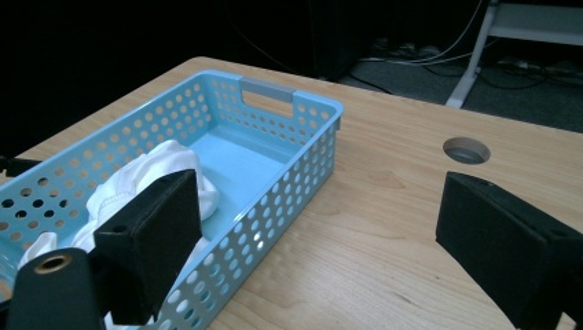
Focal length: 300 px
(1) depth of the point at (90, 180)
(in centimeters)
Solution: 31.1 centimeters
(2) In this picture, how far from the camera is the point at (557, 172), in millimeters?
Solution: 310 millimeters
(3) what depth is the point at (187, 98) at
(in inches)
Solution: 14.9 inches
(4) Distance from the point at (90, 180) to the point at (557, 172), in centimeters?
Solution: 48.9 centimeters
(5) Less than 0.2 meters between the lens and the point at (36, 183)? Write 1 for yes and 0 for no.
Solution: 0
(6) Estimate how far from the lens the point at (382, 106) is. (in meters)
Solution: 0.429 meters
